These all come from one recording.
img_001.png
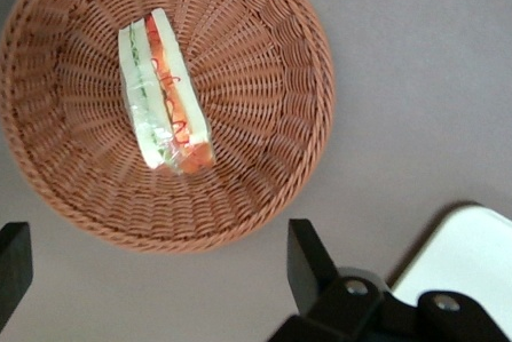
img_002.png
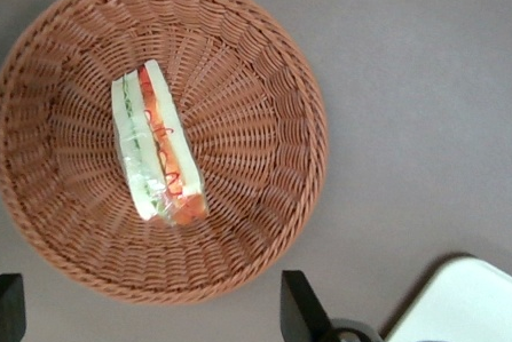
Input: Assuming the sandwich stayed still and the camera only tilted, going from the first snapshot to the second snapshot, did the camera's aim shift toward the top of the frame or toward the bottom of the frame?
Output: toward the top of the frame
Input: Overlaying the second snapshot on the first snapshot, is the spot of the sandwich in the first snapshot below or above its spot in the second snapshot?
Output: above
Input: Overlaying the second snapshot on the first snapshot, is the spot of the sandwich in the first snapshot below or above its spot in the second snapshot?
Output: above
